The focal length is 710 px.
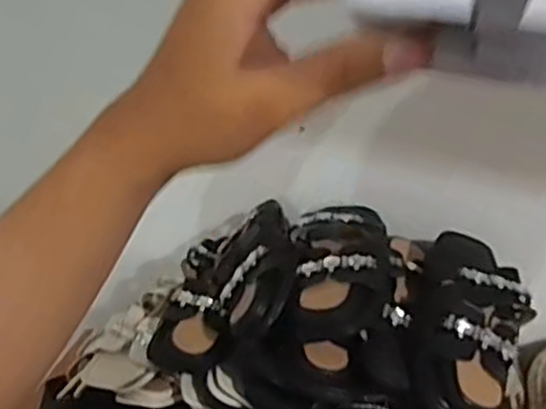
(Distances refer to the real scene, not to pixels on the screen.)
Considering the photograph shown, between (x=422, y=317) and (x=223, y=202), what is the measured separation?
33.5 centimetres

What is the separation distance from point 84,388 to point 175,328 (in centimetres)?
14.9

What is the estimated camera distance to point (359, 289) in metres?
0.733

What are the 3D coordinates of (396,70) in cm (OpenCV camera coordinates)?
(3.9, -4.3, 24.2)

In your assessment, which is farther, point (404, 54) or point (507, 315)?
point (507, 315)

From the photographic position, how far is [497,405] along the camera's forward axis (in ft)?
2.264

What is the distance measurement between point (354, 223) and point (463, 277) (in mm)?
128

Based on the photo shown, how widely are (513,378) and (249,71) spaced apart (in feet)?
2.293

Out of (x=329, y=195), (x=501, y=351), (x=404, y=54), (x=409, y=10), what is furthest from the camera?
(x=329, y=195)

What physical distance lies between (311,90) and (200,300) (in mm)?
619

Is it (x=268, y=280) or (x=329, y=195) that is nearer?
(x=268, y=280)

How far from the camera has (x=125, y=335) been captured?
0.844 m

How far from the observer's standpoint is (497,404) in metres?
0.690

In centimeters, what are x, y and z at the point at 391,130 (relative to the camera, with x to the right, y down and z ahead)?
(13.7, -8.6, 88.6)

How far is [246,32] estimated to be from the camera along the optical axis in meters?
0.242

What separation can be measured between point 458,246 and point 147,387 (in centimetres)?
39.5

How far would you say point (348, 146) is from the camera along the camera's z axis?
90.0 centimetres

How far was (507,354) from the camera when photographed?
74.0 cm

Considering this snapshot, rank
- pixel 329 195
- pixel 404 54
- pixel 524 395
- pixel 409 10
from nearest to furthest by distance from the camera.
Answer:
1. pixel 409 10
2. pixel 404 54
3. pixel 524 395
4. pixel 329 195

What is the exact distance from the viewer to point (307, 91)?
245mm

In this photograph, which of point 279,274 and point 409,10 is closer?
point 409,10

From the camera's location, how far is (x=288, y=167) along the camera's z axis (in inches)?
36.26

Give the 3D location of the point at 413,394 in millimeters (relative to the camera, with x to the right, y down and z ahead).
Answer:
(136, 187, 713)
